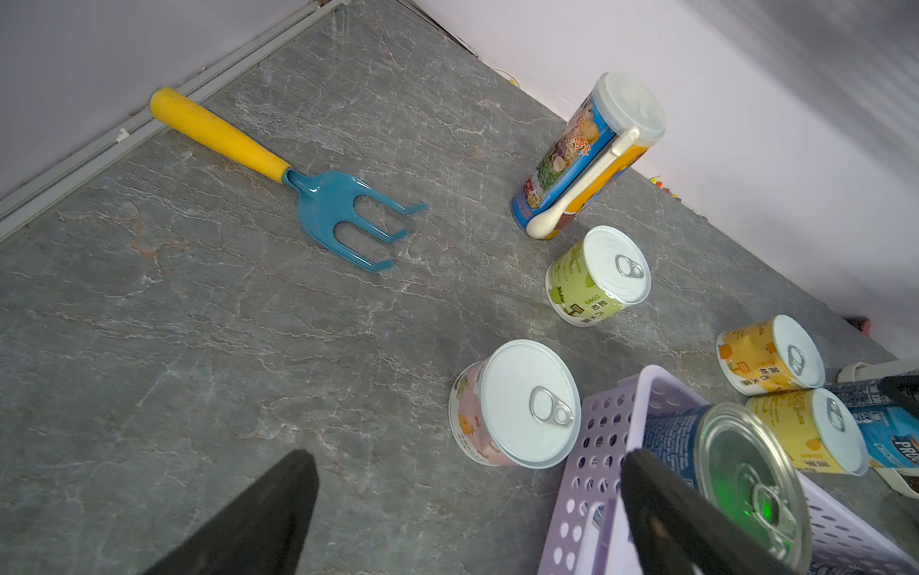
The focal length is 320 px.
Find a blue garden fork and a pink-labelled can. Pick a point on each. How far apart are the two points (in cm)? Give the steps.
Blue garden fork: pixel (330, 190), depth ≈ 27.8 cm
Pink-labelled can: pixel (515, 400), depth ≈ 21.1 cm
Difference across the image ≈ 20.8 cm
Depth difference = 27.8 - 21.1 = 6.7 cm
Straight-line distance = sqrt(difference across the image^2 + depth difference^2) = sqrt(20.8^2 + 6.7^2) = 21.9 cm
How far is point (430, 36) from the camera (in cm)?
43.3
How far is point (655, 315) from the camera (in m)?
0.38
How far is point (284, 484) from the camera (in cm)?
8.7
